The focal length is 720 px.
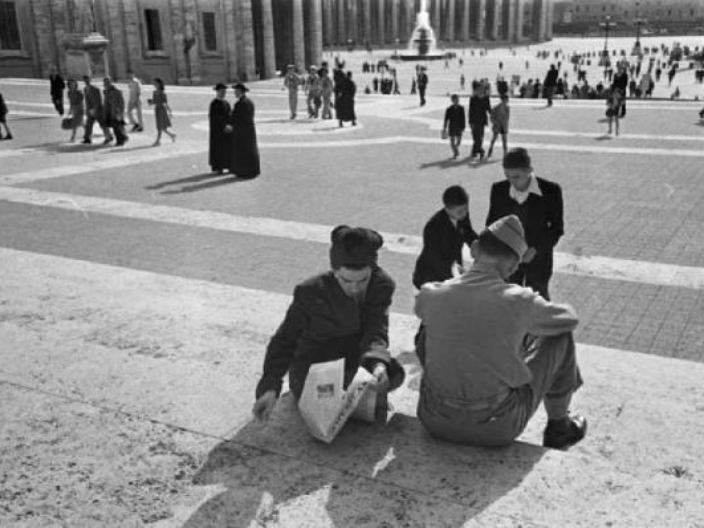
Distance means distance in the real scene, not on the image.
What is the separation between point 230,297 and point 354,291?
2.77 metres

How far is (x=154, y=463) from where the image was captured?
133 inches

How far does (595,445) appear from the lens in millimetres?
3588

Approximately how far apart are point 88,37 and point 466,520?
85.7 ft

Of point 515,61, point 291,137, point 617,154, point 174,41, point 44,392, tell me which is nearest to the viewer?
point 44,392

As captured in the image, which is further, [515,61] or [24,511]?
[515,61]

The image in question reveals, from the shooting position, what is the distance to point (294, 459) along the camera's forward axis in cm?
336

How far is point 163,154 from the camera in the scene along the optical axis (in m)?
15.3

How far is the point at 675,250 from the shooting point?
25.7 ft

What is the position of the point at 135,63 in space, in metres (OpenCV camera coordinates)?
(-11.62, -10.80, 38.69)

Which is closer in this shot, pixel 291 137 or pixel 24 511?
pixel 24 511

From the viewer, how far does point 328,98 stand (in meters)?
20.9

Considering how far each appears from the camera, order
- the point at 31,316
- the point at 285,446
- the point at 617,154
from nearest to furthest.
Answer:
the point at 285,446
the point at 31,316
the point at 617,154

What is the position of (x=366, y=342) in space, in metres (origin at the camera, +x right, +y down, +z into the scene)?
(0.08, 0.41, 3.70)

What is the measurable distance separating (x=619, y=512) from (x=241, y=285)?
14.8 feet

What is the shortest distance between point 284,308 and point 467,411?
293 centimetres

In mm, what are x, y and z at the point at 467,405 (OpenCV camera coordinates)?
(528, 647, 3271)

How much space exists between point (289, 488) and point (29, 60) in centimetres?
3958

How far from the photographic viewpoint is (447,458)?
130 inches

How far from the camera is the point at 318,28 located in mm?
49511

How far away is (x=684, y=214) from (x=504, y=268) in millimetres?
7295

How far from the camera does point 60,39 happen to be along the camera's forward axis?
36897 mm

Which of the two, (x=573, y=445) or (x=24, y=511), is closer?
(x=24, y=511)
